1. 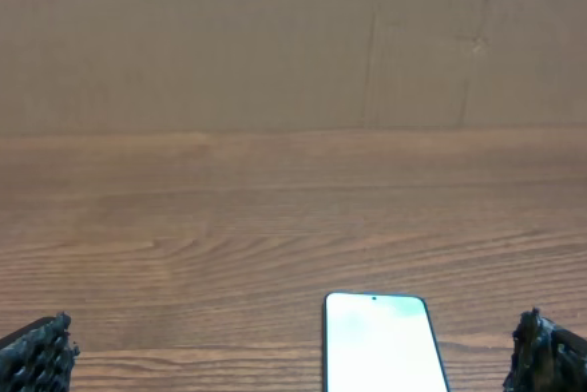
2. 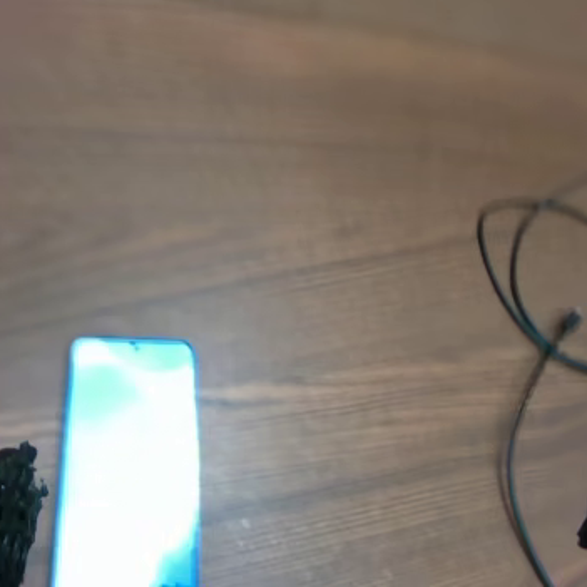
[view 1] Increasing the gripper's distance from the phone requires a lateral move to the left.
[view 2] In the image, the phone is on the left.
